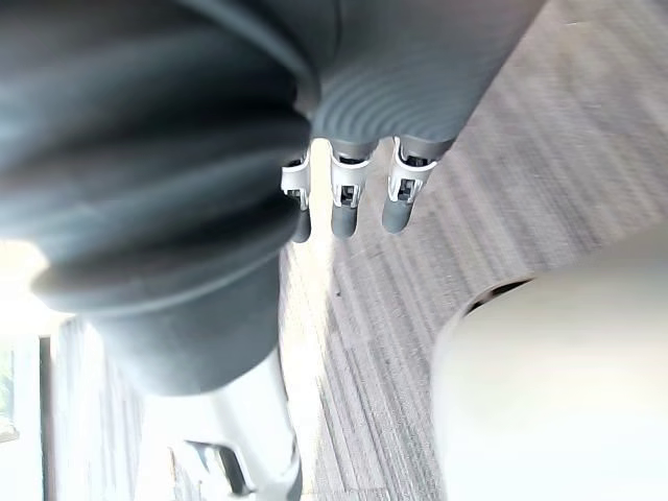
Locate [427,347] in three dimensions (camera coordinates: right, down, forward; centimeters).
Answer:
(18.1, 14.9, 56.0)

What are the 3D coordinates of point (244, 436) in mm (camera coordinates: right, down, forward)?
(-17, 36, 66)

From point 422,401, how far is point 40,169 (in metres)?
0.611

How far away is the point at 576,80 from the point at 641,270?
0.451m

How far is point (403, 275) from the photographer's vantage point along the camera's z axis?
0.601 metres

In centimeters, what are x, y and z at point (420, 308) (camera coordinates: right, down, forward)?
(17.3, 8.3, 57.5)

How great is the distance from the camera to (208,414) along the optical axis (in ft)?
0.205

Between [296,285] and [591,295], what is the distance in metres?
0.635

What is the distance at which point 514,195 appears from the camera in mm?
500

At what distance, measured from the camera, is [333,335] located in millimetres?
686

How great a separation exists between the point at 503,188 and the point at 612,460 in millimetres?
462

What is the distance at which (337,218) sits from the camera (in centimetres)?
18.8

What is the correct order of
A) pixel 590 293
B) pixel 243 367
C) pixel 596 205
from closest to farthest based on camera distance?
1. pixel 243 367
2. pixel 590 293
3. pixel 596 205

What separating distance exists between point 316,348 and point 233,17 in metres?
0.706

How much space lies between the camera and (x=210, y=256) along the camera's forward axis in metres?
0.054

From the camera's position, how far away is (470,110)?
0.089m

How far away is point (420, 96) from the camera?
74 millimetres

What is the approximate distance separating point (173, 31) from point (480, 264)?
55.5 cm

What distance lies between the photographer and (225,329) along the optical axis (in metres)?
0.061

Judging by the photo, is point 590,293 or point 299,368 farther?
point 299,368

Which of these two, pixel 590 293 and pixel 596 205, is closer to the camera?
pixel 590 293

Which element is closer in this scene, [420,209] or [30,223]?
[30,223]

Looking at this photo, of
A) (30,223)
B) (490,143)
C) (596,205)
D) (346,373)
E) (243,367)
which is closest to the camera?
(30,223)
